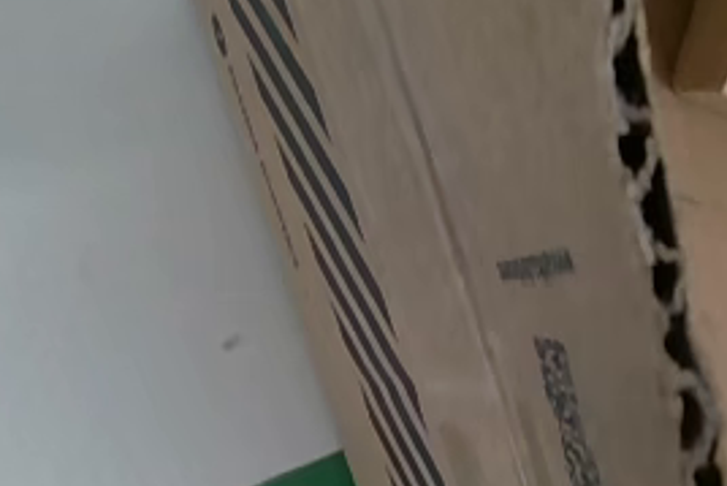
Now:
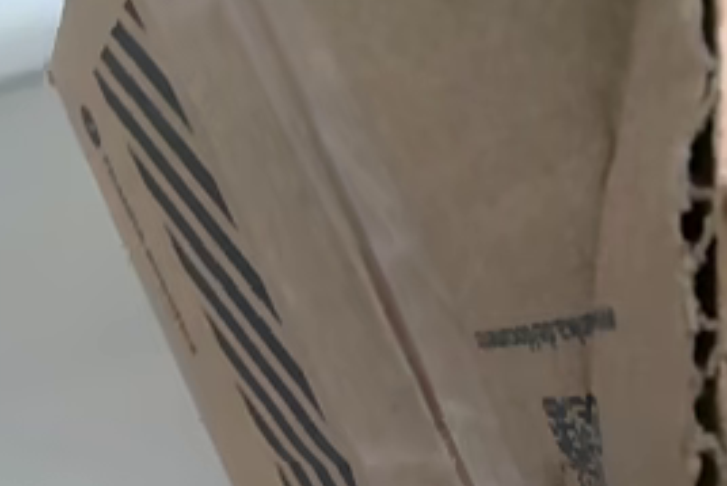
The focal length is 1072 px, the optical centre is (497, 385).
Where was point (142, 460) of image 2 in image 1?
hidden
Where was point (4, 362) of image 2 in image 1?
out of view
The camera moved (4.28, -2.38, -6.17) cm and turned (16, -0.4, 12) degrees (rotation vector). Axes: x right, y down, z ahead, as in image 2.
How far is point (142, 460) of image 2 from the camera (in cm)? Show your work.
In image 1: hidden, so can't triangulate
Estimated depth ~ 29.3 cm
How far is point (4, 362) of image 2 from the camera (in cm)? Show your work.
In image 1: out of view, so can't triangulate
Estimated depth ~ 28.9 cm
